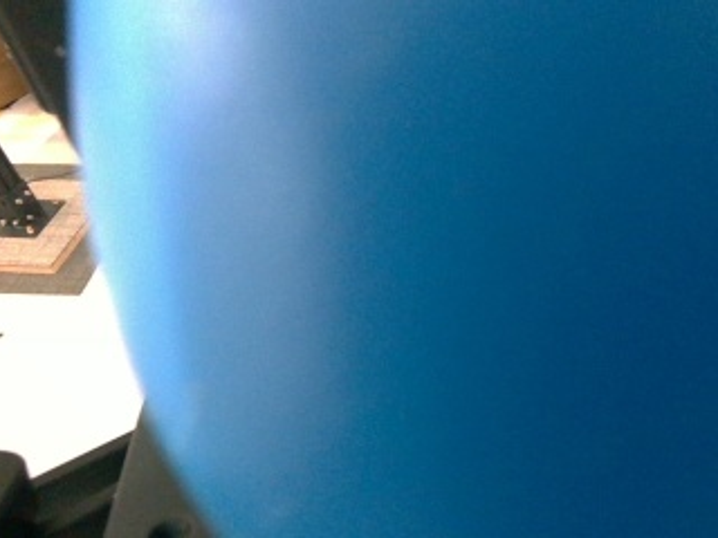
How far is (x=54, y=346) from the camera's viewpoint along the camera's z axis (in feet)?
4.026

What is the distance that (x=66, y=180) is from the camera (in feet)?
5.684

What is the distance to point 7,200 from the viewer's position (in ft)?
5.017

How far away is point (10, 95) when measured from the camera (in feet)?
7.119

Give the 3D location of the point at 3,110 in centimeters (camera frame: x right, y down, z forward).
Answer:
(-150.9, -67.4, 214.3)

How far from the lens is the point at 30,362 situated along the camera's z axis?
1199mm

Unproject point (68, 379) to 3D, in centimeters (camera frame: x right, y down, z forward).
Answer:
(-66.7, 25.6, 115.3)

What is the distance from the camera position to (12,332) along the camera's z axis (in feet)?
4.153

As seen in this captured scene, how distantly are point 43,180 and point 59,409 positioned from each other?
98.8 cm

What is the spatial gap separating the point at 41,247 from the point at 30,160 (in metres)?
0.546

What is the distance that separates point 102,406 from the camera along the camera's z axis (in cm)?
109.7

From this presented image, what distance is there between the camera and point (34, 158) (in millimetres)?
1853

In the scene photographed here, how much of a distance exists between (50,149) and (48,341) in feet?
3.257

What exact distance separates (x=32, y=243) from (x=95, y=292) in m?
0.338
